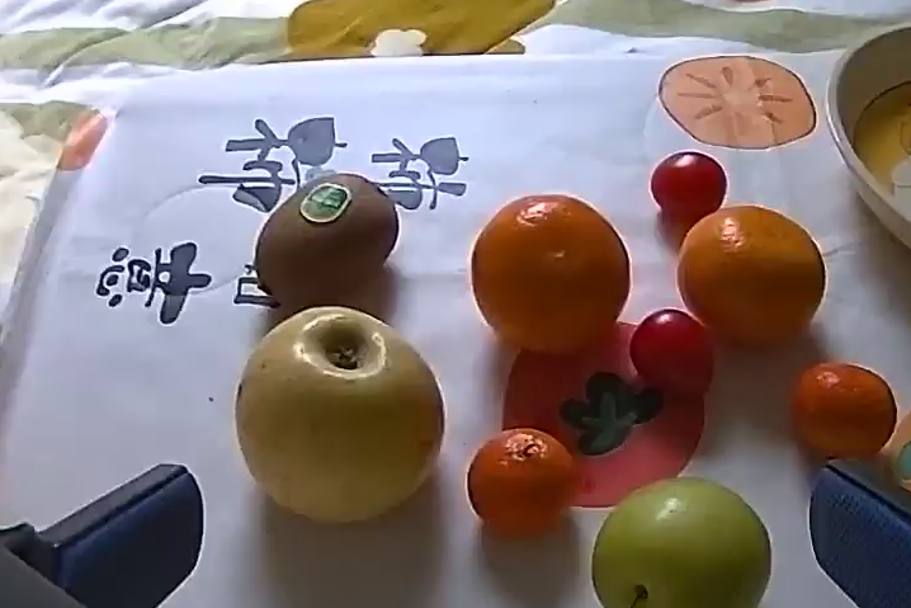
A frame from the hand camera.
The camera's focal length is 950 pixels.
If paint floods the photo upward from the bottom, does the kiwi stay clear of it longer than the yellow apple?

yes

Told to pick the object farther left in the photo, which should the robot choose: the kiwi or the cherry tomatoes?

the kiwi

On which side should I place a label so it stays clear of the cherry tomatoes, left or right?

left

